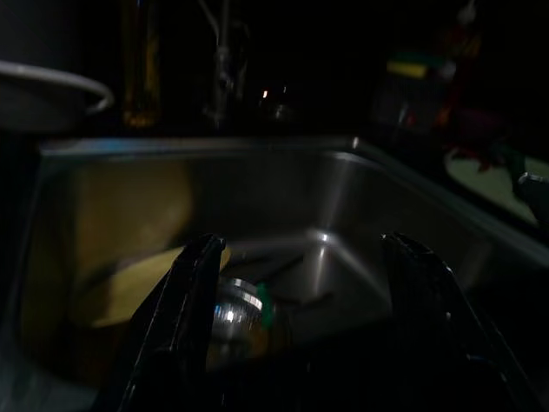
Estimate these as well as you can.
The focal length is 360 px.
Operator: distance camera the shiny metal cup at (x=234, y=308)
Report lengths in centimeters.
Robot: 44.7cm.
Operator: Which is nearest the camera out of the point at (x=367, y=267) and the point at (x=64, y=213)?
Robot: The point at (x=64, y=213).
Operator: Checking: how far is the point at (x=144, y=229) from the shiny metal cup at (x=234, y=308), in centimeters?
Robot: 18.4cm.
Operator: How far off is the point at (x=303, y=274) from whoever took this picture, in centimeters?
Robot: 59.4cm.
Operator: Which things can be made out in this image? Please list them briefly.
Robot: Metal sink, shiny metallic object, yellowish flat object, dark gripper fingers, faucet, bottle of yellowish liquid, pale round plate-like object
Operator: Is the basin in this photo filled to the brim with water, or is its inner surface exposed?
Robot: The basin is not filled to the brim, and its inner walls are exposed.
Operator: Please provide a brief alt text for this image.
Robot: A dimly lit view from above a metal sink holding a few items, with the dark fingers of a gripper in the foreground.
